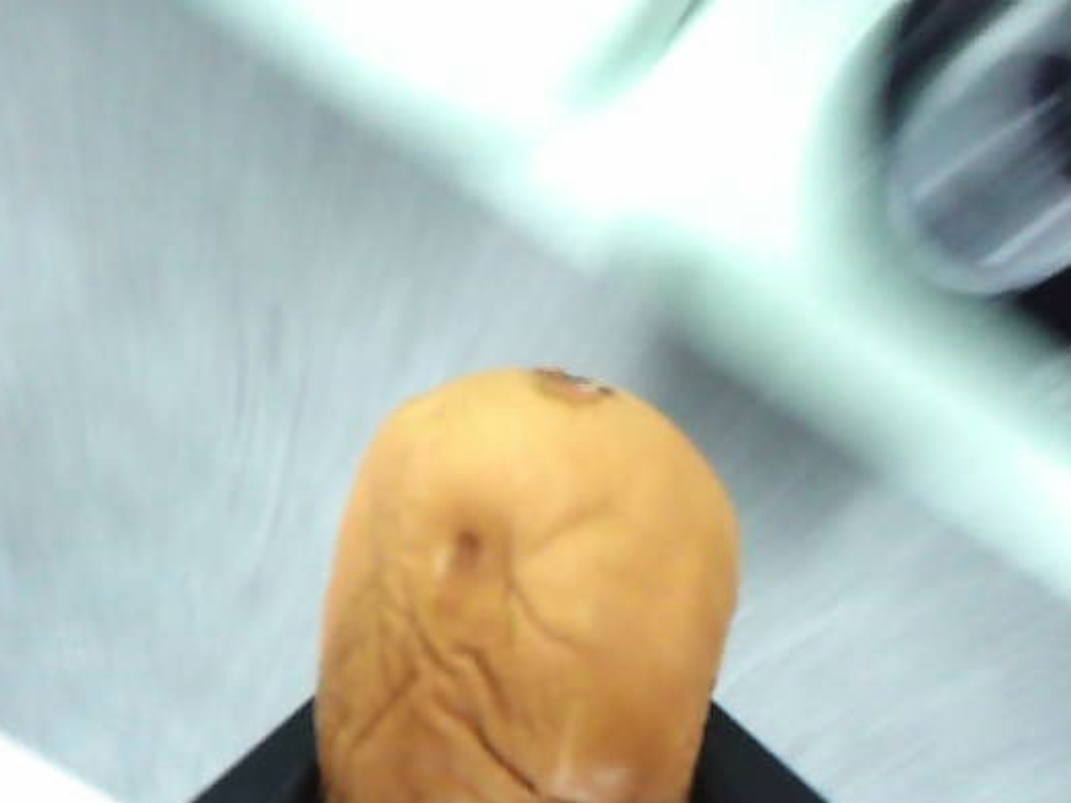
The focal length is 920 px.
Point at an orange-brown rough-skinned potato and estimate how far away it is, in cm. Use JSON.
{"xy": [534, 587], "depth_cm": 8.8}
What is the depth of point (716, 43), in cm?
13.4
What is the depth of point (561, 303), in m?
0.203
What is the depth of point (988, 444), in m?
0.199
